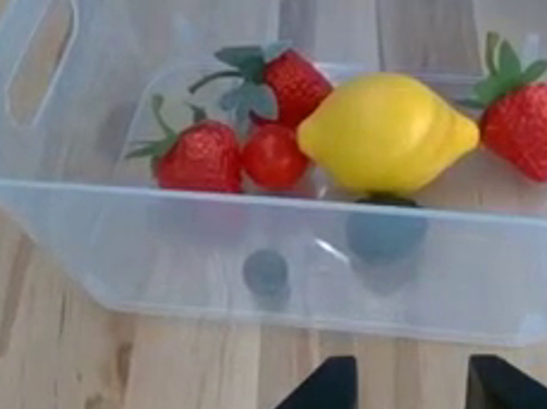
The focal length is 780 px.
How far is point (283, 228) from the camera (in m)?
0.214
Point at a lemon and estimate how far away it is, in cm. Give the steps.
Location: (385, 127)
Opposite edges: (336, 186), (431, 91)
Span in the image = sqrt((431 - 336)**2 + (186 - 91)**2) = 134 px
Actual span ~ 4.7 cm
Depth = focal length * actual span / span in the image = 780 * 4.7 / 134 = 27.4 cm
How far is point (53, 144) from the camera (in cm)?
28.8
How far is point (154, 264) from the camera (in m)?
0.241
